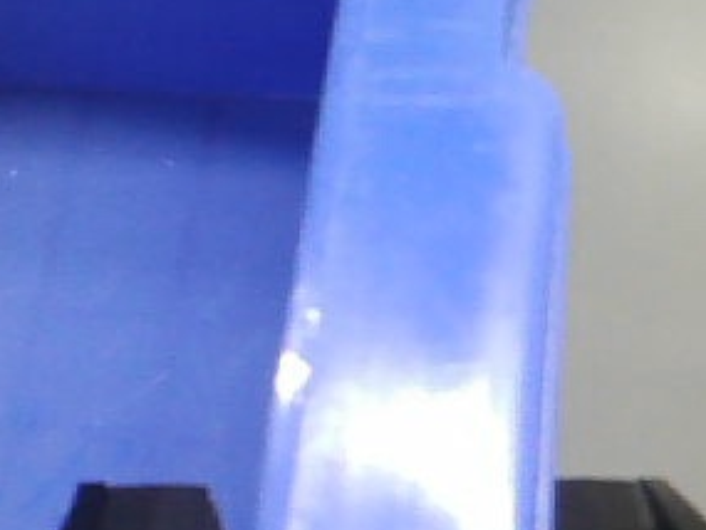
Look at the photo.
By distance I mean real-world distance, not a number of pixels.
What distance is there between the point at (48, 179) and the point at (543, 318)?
224 mm
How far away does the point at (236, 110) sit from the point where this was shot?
311 mm
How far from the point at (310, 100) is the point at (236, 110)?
19 mm
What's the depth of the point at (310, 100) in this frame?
309 mm
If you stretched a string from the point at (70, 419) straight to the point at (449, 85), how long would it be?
190 mm
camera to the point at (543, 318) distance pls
106 mm
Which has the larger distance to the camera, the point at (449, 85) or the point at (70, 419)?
The point at (70, 419)
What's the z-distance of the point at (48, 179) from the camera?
308 mm
